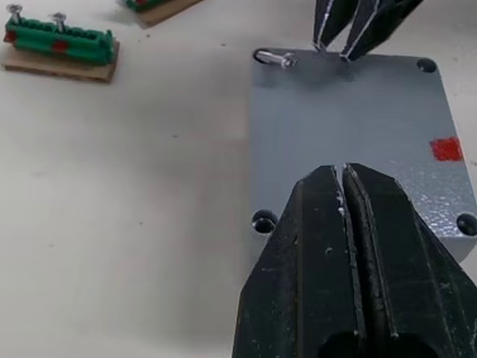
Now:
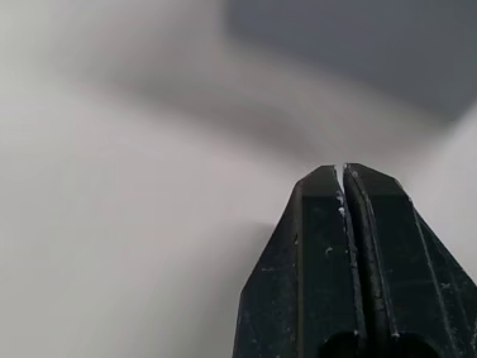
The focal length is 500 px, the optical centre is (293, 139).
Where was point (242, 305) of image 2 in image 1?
on the gripper
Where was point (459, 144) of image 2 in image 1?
hidden
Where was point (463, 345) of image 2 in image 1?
on the gripper
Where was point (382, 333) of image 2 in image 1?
on the gripper
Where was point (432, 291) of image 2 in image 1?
on the gripper
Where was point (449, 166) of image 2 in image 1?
hidden
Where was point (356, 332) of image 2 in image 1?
on the gripper
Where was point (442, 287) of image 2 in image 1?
on the gripper
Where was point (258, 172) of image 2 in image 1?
hidden
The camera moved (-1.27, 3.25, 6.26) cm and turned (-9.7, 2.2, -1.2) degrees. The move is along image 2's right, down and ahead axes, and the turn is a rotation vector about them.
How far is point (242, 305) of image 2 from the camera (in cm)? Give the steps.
Same point in image 1: it moves with the camera, so can't triangulate
Depth: about 6.2 cm
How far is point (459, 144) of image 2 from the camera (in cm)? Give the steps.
Same point in image 1: hidden, so can't triangulate
Depth: about 13.9 cm
